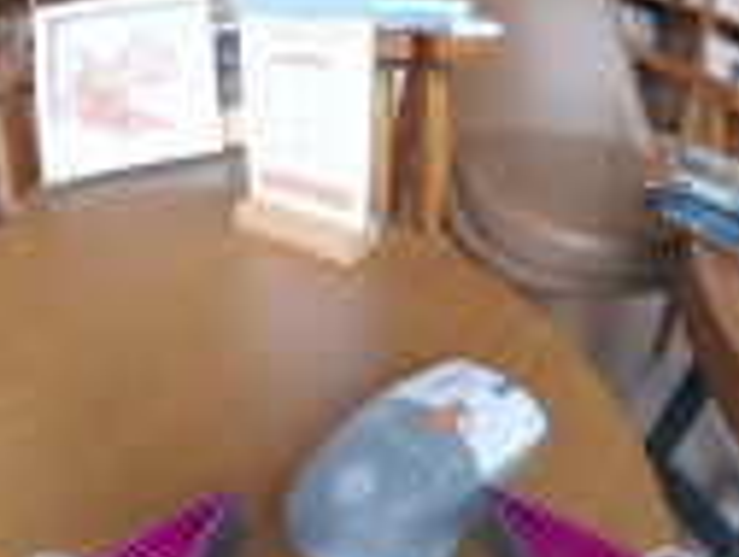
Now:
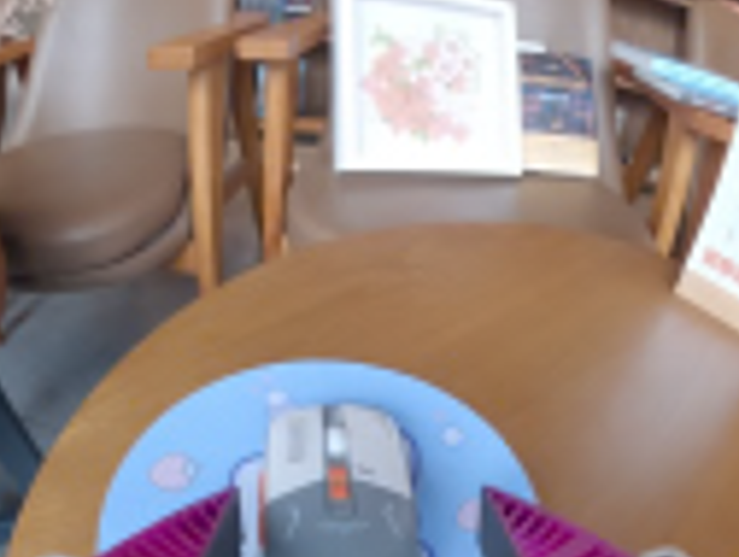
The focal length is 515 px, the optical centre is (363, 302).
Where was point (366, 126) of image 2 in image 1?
[69, 138]
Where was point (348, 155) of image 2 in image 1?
[54, 168]
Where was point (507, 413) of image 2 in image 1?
out of view
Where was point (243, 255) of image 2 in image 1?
hidden
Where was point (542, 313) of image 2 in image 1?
[63, 272]
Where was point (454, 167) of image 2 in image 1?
[154, 157]
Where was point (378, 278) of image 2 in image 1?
out of view
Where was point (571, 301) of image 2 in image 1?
[101, 256]
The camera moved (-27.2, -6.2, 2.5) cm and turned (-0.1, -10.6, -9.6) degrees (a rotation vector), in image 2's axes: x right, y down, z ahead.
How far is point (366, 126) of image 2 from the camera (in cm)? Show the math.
Same point in image 1: (69, 138)
Lens distortion: too large to triangulate
Estimated depth: about 68.6 cm
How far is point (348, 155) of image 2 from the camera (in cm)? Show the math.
Same point in image 1: (54, 168)
Lens distortion: too large to triangulate
Estimated depth: about 68.3 cm
